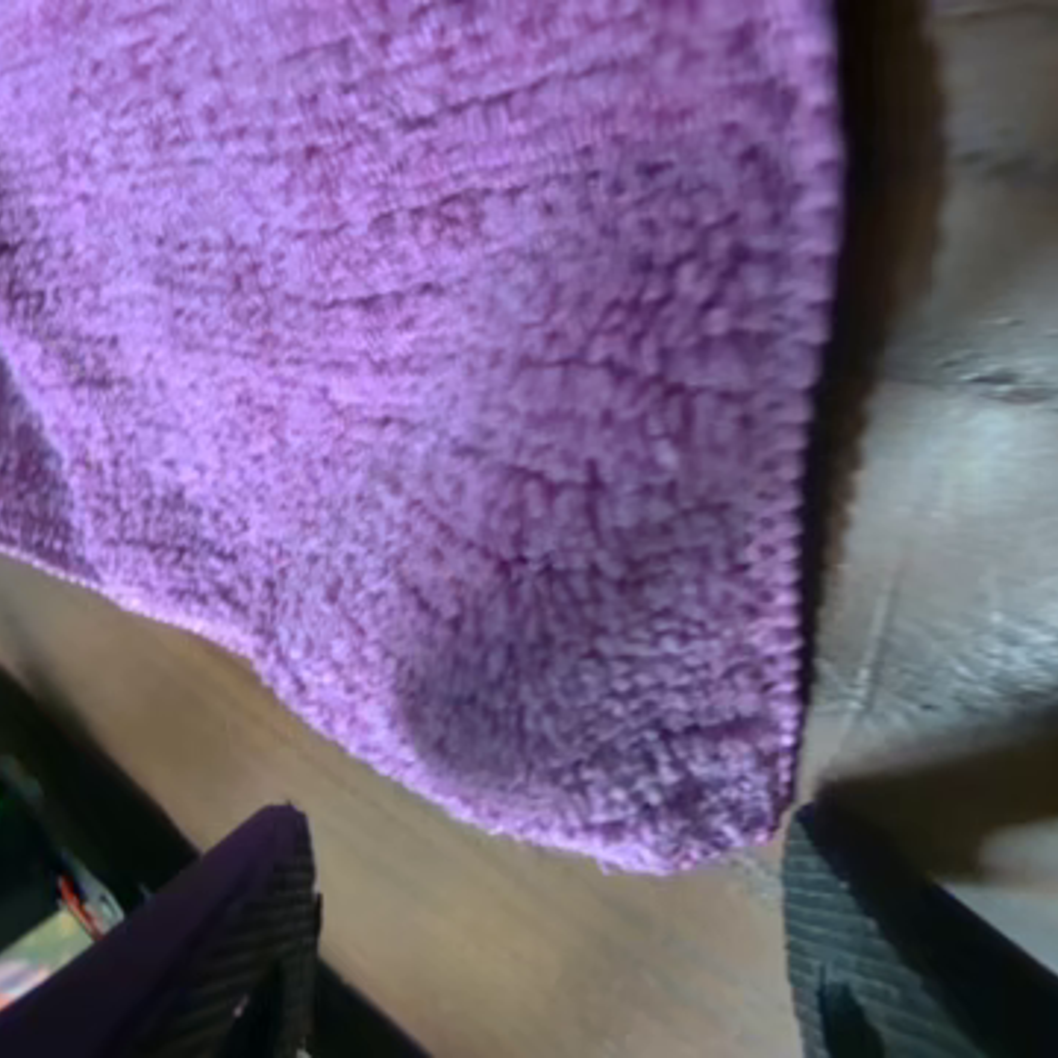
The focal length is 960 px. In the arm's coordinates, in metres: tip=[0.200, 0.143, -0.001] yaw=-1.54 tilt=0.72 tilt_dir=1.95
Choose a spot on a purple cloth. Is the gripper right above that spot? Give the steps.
Purple cloth: at (283, 307)
Going straight down, the gripper lands at: (558, 860)
Error right in the picture: about -0.049 m
Error up in the picture: about 0.041 m
Picture right, in the arm's axes = (cos(yaw), sin(yaw)) = (cos(-1.54), sin(-1.54)) = (0.031, -1.000)
Picture up, in the arm's axes = (-sin(yaw), cos(yaw)) = (1.000, 0.031)
Move = error right * picture right + error up * picture up = -0.049 * (0.031, -1.000) + 0.041 * (1.000, 0.031) = (0.039, 0.050) m
New position = tip + move = (0.200, 0.143) + (0.039, 0.050) = (0.239, 0.193) m
Distance to move = sqrt(0.039^2 + 0.050^2) = 0.063 m
Lined up (within 0.02 m)? 0.063 >= 0.02, so no
